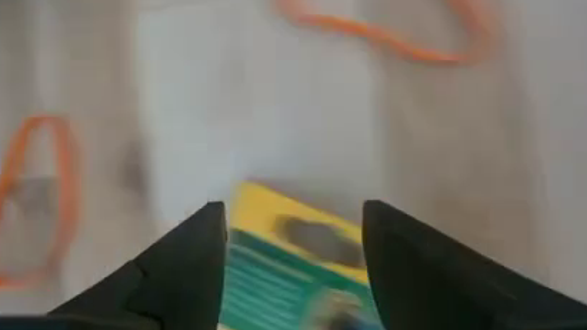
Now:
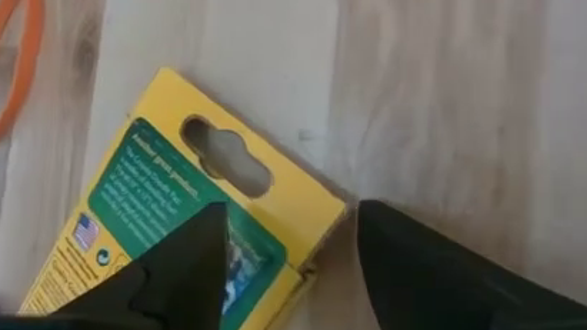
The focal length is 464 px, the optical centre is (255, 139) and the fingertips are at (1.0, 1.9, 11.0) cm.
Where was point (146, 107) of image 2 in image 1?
[238, 219]
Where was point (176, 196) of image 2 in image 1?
[291, 285]
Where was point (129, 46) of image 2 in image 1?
[182, 162]
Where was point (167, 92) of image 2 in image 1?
[253, 202]
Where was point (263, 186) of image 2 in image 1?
[360, 257]
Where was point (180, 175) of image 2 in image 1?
[288, 266]
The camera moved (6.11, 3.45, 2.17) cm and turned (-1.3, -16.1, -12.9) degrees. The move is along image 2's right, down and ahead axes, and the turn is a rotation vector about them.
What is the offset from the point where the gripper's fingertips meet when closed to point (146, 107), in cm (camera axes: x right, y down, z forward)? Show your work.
In image 1: (238, 219)
Lens distortion: small
Corrected for the turn = (238, 219) rotated by (1.3, 16.1, 12.9) degrees = (352, 219)
Disparity in x = 352 − 146 = 206 px
Pixels from centre = 352 − 255 = 97 px
Depth = (focal length × move right − pixels from centre × move ahead) ÷ disparity = (464 × 6.11 − 97 × 2.17) ÷ 206 = (2835.04 − 210.49) ÷ 206 = 2624.55 ÷ 206 = 12.7 cm
Right of the camera = (x − centre x) × depth ÷ focal length = (146 − 255) × 12.7 ÷ 464 = -3.0 cm
Down from the camera = (y − centre y) × depth ÷ focal length = (107 − 139) × 12.7 ÷ 464 = -0.9 cm
Offset = (right, down, depth) − fingertips = (-3.0, -0.9, 12.7) − (1.0, 1.9, 11.0) = (-4.0, -2.8, 1.7) cm
Between the fingers? no
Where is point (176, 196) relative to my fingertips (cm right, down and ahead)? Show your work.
In image 1: (291, 285)
Lens distortion: small
Corrected for the turn = (291, 285) rotated by (1.3, 16.1, 12.9) degrees = (392, 301)
Disparity in x = 392 − 176 = 216 px
Pixels from centre = 392 − 255 = 137 px
Depth = (focal length × move right − pixels from centre × move ahead) ÷ disparity = (464 × 6.11 − 137 × 2.17) ÷ 216 = (2835.04 − 297.29) ÷ 216 = 2537.75 ÷ 216 = 11.7 cm
Right of the camera = (x − centre x) × depth ÷ focal length = (176 − 255) × 11.7 ÷ 464 = -2.0 cm
Down from the camera = (y − centre y) × depth ÷ focal length = (196 − 139) × 11.7 ÷ 464 = 1.4 cm
Offset = (right, down, depth) − fingertips = (-2.0, 1.4, 11.7) − (1.0, 1.9, 11.0) = (-3.0, -0.5, 0.7) cm
Between the fingers? maybe
